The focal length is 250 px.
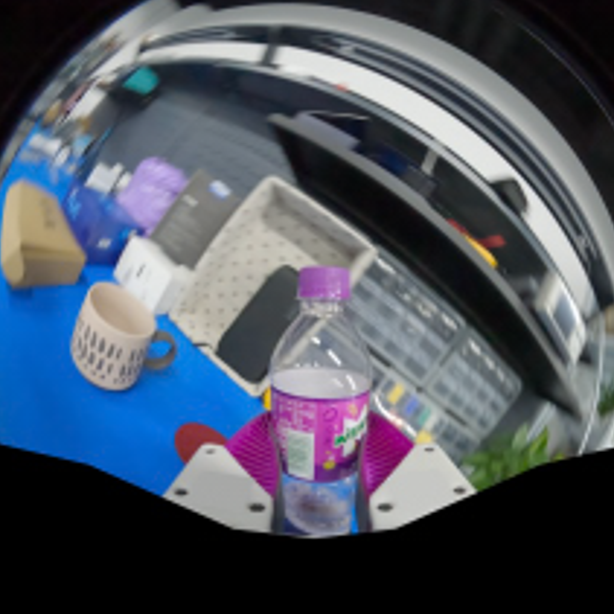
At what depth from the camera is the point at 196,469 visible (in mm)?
76

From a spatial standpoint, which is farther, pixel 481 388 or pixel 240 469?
pixel 481 388

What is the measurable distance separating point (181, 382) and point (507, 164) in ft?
3.388

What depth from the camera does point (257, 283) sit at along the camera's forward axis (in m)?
0.518

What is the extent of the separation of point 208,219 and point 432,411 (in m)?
0.632

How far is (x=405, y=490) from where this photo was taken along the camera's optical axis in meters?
0.065

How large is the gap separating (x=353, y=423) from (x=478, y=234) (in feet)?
2.457

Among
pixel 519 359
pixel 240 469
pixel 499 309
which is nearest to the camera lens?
pixel 240 469

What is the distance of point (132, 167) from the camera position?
2.568 feet

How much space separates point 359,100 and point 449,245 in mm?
442

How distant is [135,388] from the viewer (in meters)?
0.248

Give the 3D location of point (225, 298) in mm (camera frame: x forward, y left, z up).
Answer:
(527, 175, 19)

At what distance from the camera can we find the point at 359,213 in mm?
629

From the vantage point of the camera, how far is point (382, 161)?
542 mm

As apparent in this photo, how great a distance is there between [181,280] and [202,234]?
0.120 metres

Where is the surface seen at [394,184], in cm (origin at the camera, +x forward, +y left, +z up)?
(37.3, -14.4, 20.5)

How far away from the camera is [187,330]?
18.22 inches

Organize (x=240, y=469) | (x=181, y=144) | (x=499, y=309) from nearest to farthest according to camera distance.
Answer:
1. (x=240, y=469)
2. (x=499, y=309)
3. (x=181, y=144)

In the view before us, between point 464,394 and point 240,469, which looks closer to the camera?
point 240,469

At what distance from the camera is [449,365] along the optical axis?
491 millimetres

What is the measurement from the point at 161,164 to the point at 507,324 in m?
0.921

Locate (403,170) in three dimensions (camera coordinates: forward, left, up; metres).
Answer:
(0.527, -0.233, 0.336)

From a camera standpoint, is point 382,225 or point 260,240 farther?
point 382,225
